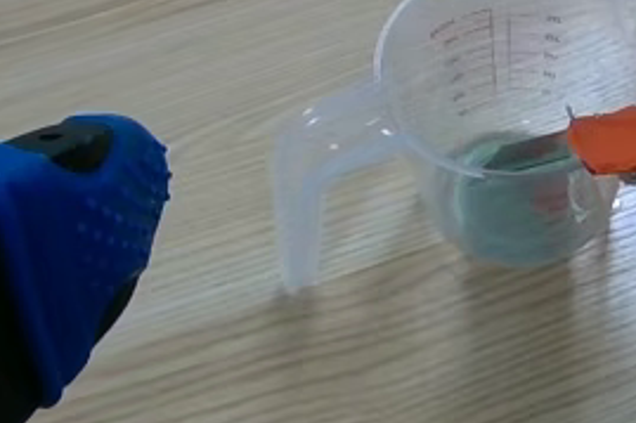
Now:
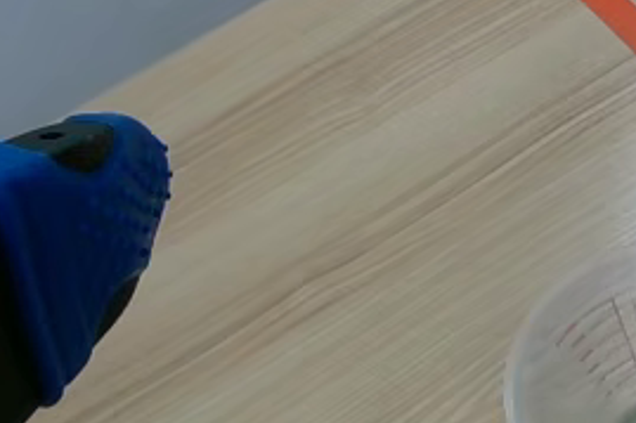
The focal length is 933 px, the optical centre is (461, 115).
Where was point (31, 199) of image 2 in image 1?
on the gripper
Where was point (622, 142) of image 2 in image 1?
out of view
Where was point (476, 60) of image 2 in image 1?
out of view
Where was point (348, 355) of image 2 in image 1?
[225, 46]
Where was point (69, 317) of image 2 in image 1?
on the gripper
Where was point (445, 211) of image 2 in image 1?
out of view
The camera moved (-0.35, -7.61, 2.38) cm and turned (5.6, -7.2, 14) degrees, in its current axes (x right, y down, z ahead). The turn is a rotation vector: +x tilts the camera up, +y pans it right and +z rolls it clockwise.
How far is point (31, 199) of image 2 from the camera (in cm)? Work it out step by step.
Match in image 1: it moves with the camera, so can't triangulate
Depth by eye ≈ 8.9 cm
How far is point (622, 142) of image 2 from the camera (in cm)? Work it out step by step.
Match in image 1: out of view, so can't triangulate
Depth by eye ≈ 44.4 cm
